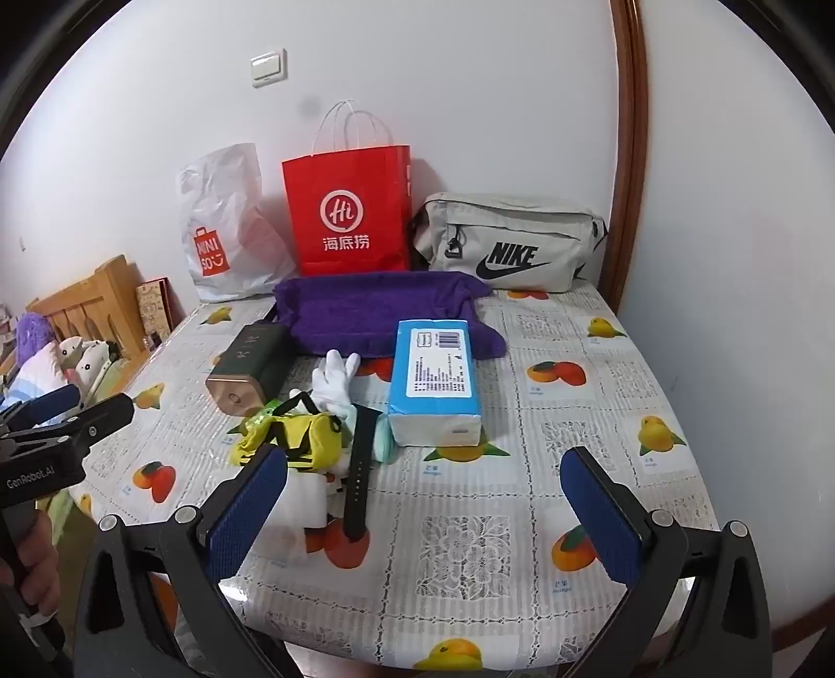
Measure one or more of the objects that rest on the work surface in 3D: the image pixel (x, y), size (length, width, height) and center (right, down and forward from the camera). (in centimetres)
blue and white box: [434, 398]; [14.8, 8.8, 6.0]; [2.0, 4.9, 36.4] cm

